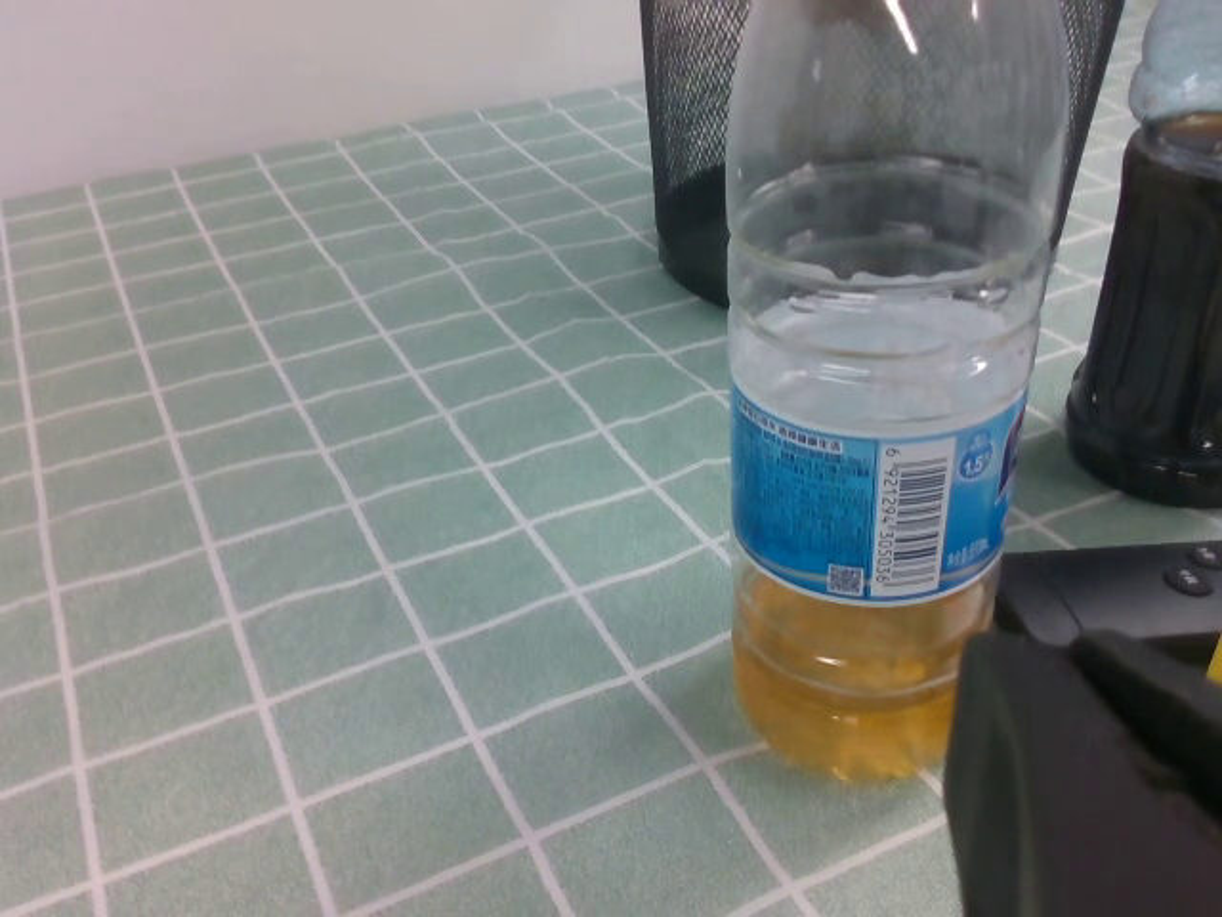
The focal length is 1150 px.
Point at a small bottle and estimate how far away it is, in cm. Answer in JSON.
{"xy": [898, 128], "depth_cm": 20.9}
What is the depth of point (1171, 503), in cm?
37.4
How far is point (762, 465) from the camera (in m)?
0.250
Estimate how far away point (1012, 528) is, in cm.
37.2
